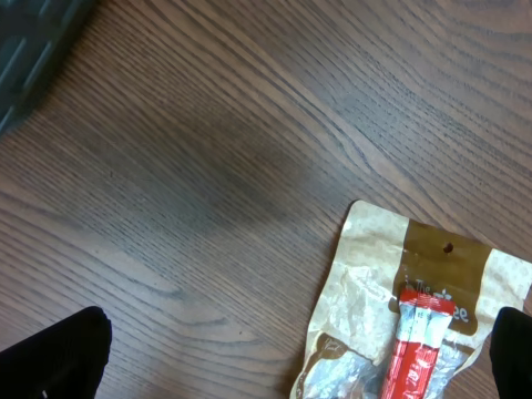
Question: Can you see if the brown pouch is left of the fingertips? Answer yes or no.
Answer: No.

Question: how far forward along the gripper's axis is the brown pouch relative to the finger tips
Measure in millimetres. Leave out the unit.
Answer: 138

